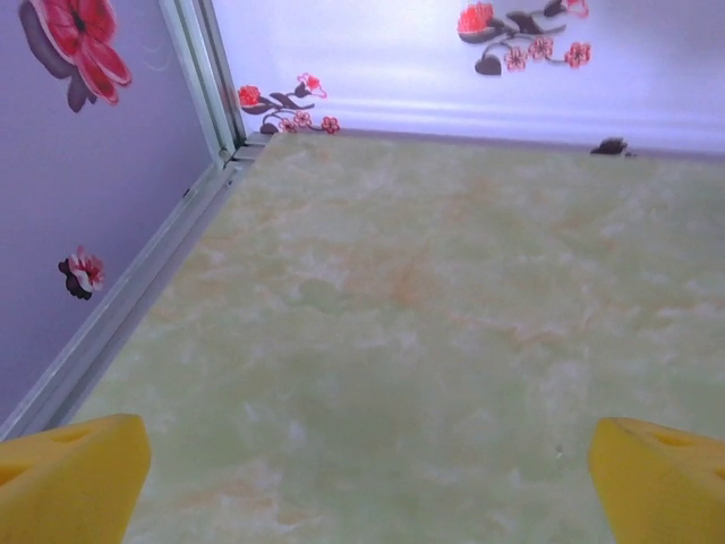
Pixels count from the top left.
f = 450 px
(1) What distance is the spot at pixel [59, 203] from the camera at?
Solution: 32.5 cm
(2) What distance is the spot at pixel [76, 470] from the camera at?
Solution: 7.2 cm
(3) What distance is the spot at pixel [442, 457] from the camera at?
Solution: 23.1 cm
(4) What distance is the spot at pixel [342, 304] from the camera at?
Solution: 30.7 cm
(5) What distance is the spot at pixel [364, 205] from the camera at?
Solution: 38.1 cm
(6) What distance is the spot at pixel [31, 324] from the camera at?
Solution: 31.3 cm
